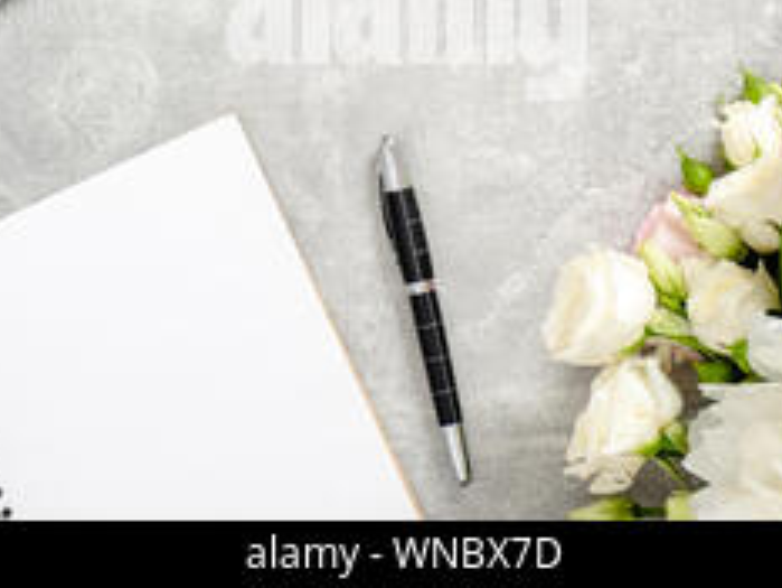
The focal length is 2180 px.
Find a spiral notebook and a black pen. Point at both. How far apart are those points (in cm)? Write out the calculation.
Spiral notebook: at (145, 354), depth ≈ 84.7 cm
Black pen: at (424, 300), depth ≈ 83.6 cm
Difference in the image plane ≈ 11.1 cm
Depth difference = 84.7 - 83.6 = 1.1 cm
Distance = √(difference in the image plane² + depth difference²) = √(11.1² + 1.1²) = 11.2 cm
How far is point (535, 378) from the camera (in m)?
0.846
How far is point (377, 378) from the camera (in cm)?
84.9
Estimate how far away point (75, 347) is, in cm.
84.8
